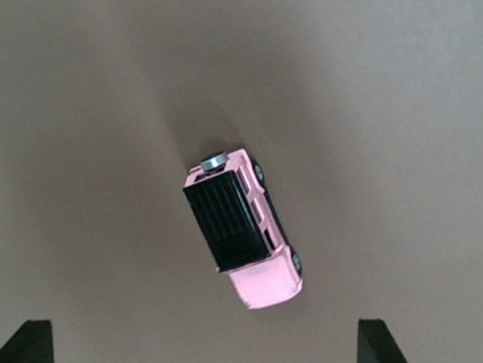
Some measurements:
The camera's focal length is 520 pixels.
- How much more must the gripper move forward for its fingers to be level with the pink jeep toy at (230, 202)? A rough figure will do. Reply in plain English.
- Looks like 209 millimeters.
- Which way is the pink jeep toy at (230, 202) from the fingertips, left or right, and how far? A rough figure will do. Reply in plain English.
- I'd say 4 millimeters to the right.
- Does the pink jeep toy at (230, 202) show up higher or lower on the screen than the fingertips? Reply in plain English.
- In the photo, the pink jeep toy at (230, 202) appears higher than the fingertips.
